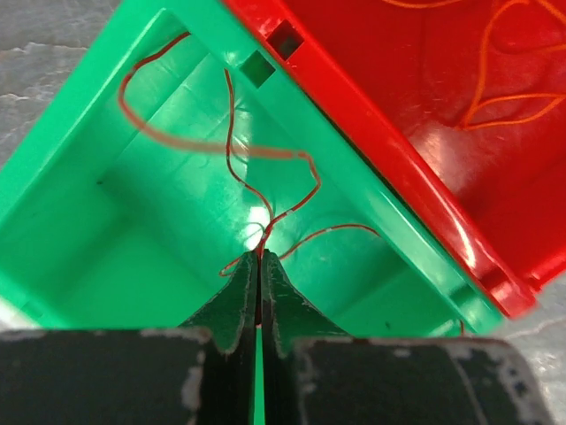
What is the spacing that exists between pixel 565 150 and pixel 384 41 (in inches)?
3.76

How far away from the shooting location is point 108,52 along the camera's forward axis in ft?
0.314

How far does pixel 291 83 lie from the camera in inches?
3.84

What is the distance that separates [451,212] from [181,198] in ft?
0.428

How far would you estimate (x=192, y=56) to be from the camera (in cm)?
15.7

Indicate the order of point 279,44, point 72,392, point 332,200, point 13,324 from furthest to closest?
point 332,200 > point 13,324 > point 279,44 > point 72,392

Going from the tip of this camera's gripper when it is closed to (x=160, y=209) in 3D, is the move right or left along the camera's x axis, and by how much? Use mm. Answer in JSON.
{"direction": "left", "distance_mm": 54}

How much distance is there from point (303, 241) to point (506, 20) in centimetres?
12.9

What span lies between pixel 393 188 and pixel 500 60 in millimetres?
99

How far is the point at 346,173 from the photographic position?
0.107 metres

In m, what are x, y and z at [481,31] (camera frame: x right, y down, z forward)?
(0.081, -0.074, 0.159)

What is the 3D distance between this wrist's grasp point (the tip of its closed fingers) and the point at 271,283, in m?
0.040

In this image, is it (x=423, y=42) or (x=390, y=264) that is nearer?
(x=423, y=42)

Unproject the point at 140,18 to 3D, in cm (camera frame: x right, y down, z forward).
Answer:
(-3.5, -4.8, 9.2)

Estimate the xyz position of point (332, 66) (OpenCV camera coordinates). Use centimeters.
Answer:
(1.2, -3.6, 9.6)

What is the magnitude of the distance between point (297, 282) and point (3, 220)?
5.44 inches

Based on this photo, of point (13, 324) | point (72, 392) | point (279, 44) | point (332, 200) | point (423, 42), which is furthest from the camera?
point (332, 200)

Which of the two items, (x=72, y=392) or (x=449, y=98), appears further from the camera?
(x=449, y=98)

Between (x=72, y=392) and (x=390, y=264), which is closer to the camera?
(x=72, y=392)

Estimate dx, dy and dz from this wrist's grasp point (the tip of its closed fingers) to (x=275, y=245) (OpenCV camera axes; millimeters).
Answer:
(5, -2, 52)

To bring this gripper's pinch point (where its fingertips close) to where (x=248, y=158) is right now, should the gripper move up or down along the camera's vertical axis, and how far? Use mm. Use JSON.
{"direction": "up", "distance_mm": 46}

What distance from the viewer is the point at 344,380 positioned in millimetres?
31

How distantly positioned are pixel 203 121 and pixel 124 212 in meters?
0.064

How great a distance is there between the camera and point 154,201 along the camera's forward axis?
0.194 meters

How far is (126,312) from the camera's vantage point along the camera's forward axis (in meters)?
0.152

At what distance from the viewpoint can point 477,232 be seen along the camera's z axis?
0.110 metres

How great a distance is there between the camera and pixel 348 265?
203 millimetres
